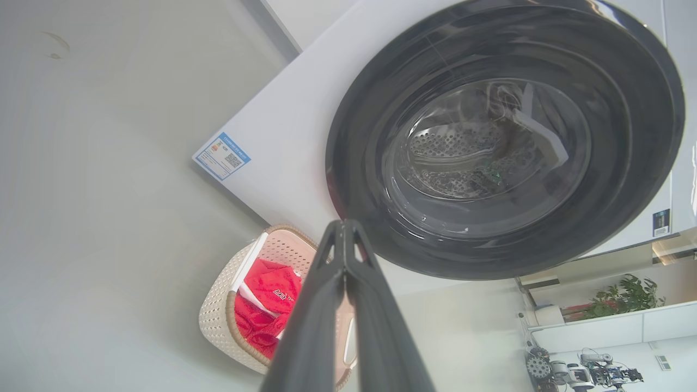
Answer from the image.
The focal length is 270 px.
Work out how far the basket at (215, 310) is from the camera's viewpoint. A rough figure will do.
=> 416 millimeters.
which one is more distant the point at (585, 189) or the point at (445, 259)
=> The point at (445, 259).
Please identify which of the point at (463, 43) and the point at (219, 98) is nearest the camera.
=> The point at (463, 43).
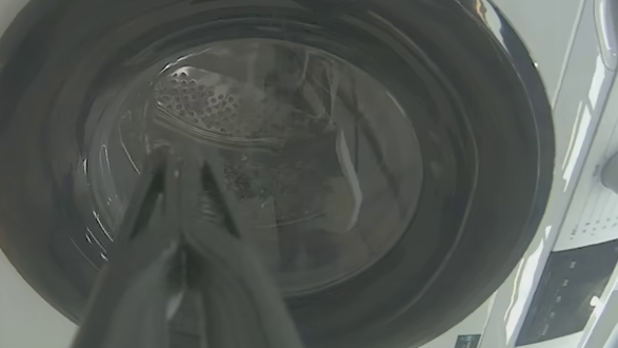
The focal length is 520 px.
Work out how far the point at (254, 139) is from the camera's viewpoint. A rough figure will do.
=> 499 millimeters.
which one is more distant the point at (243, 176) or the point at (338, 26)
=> The point at (243, 176).
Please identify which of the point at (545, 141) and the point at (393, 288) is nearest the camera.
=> The point at (545, 141).
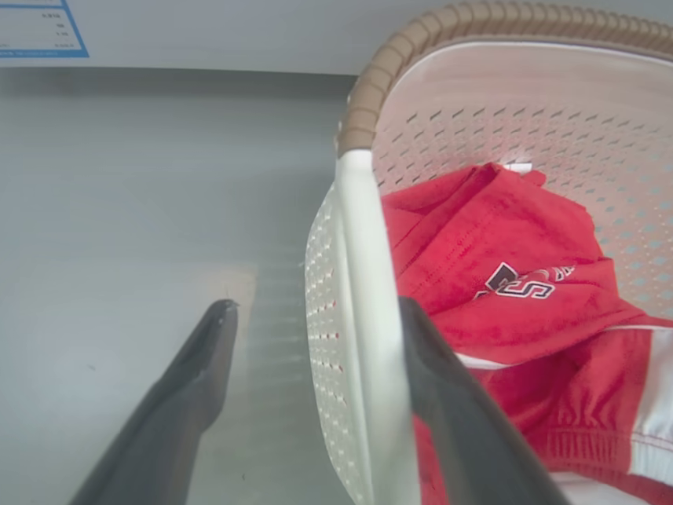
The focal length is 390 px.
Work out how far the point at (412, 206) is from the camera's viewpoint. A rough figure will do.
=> 239 millimeters.
